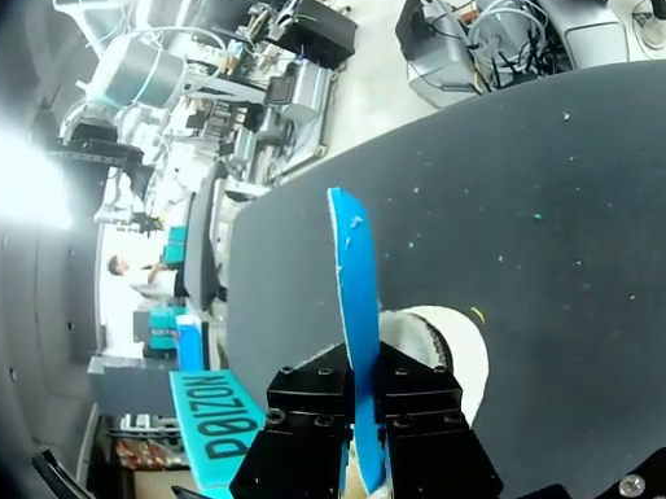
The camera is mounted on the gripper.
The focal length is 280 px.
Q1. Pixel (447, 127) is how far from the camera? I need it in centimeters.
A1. ~18.1 centimetres

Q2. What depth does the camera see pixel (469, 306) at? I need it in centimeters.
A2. ~15.6 centimetres

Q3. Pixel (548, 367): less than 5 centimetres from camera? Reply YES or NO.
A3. NO

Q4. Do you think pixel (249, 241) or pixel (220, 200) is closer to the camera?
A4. Pixel (249, 241)

